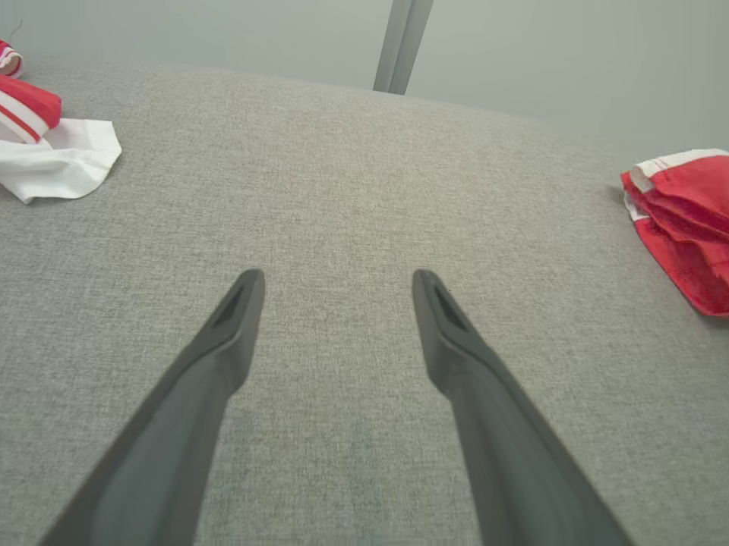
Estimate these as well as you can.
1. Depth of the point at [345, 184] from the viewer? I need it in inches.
About 9.5 inches.
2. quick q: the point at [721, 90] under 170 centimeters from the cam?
Yes.
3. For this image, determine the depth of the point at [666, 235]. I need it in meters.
About 0.273 meters from the camera.
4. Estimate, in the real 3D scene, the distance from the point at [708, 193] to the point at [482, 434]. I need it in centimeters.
I get 28.3 centimeters.
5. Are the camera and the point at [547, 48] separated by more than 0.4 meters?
Yes.
